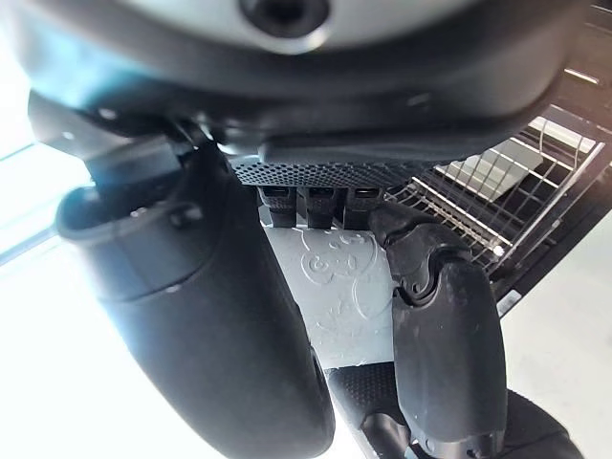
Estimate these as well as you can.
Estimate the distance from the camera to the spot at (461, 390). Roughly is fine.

0.08 metres

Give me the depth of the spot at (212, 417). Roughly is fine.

0.07 metres

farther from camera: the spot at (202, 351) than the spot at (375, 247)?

no

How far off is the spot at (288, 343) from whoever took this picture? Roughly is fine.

0.07 metres

